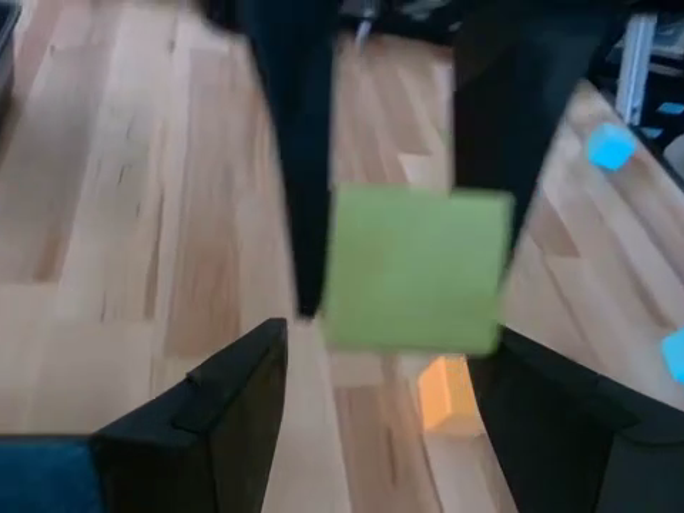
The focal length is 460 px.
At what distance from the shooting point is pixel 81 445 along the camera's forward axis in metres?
0.035

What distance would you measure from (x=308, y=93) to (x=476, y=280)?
49 mm

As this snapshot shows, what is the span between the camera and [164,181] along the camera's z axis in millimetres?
291

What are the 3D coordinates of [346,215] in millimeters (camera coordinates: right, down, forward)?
(1, -7, 81)

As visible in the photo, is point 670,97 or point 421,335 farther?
point 670,97

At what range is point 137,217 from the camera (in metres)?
0.269

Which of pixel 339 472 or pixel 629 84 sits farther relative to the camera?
pixel 629 84

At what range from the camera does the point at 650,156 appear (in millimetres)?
496

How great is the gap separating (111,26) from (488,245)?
0.415 m

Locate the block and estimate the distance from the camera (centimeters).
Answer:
(416, 271), 8.2 centimeters

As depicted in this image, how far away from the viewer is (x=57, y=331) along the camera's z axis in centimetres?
21.7

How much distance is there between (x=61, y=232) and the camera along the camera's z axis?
0.249m

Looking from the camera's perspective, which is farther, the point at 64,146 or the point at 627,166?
the point at 627,166

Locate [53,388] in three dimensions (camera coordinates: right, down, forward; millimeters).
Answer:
(-128, 58, 201)

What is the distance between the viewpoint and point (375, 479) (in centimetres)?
21.5

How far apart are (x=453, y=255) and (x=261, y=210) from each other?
231 mm

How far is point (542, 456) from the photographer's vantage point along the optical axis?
0.074 metres

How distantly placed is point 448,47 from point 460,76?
17.76 inches
